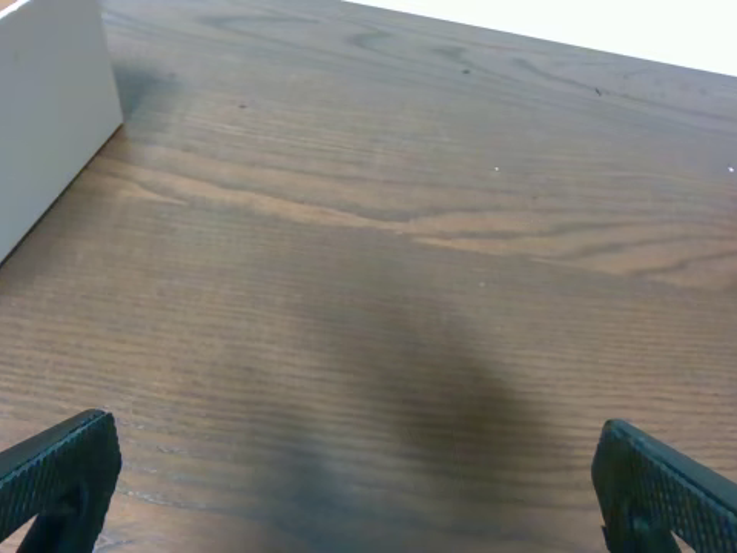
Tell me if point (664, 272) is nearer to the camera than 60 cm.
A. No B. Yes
B

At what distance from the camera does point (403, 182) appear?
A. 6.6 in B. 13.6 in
B

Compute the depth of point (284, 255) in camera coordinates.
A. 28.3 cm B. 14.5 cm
A

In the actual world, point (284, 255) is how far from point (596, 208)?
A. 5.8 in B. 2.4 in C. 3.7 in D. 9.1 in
D

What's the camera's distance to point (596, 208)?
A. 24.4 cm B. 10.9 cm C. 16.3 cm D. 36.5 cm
D

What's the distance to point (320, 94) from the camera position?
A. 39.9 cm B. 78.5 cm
A

